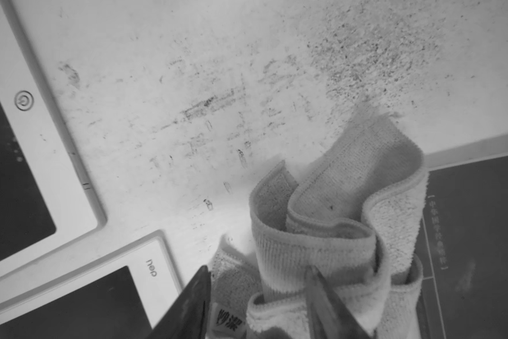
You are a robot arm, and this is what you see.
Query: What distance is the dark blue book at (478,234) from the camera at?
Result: About 0.134 m.
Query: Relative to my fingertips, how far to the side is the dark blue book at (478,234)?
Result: 0.155 m right.
